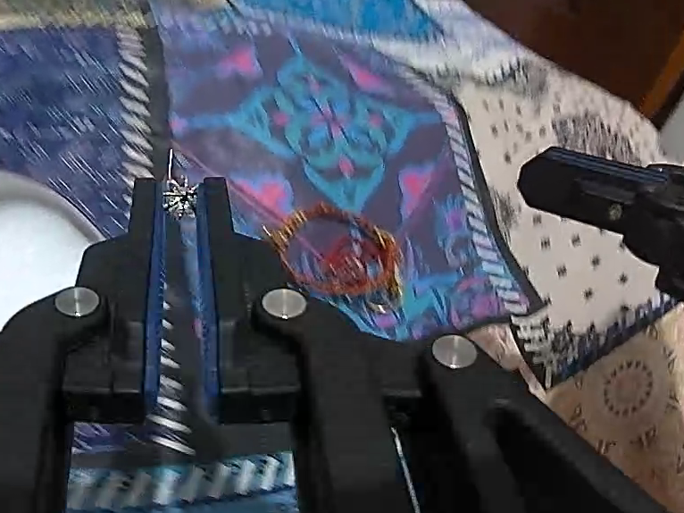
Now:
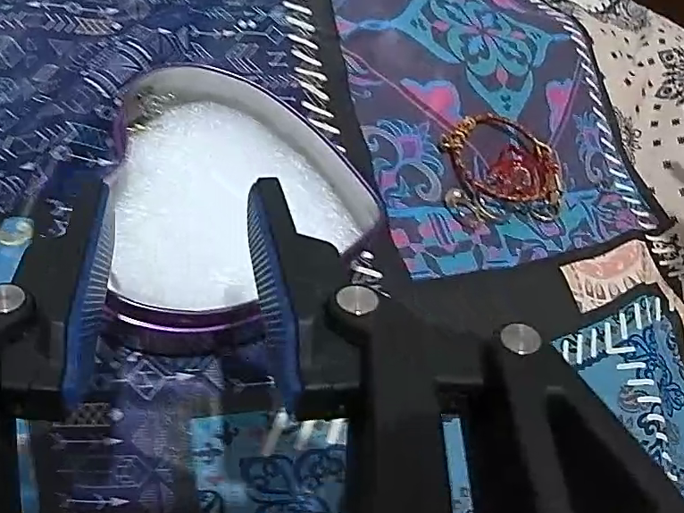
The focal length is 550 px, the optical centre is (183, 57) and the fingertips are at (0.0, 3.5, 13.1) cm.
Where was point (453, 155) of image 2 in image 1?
[277, 251]
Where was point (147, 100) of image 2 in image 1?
out of view
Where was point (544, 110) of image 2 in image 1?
[395, 197]
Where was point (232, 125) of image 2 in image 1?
[44, 223]
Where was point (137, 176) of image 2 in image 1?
out of view
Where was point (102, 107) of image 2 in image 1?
out of view
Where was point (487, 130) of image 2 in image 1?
[322, 223]
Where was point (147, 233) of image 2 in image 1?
out of view
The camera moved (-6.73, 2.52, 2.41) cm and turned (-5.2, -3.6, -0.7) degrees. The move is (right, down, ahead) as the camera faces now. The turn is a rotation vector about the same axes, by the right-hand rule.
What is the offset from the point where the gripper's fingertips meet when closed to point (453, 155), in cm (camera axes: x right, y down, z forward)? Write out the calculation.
Match in image 1: (277, 251)
Lens distortion: too large to triangulate
Estimated depth ≈ 23.9 cm
Right of the camera ≈ 13.0 cm
Down from the camera ≈ 4.7 cm
Offset = (right, down, depth) - fingertips = (13.0, 4.7, 23.9) - (0.0, 3.5, 13.1) = (13.0, 1.2, 10.8) cm
If I closed now, would that point be between the fingertips? no
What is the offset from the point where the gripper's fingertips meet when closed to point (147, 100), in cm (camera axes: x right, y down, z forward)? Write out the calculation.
Match in image 1: out of view, so can't triangulate
Estimated depth ≈ 21.0 cm
Right of the camera = (x - centre x) * depth / focal length = (147 - 183) * 21.0 / 550 = -1.4 cm
Down from the camera = (y - centre y) * depth / focal length = (100 - 57) * 21.0 / 550 = 1.6 cm
Offset = (right, down, depth) - fingertips = (-1.4, 1.6, 21.0) - (0.0, 3.5, 13.1) = (-1.4, -1.9, 7.9) cm
If I closed now, would that point be between the fingertips? no
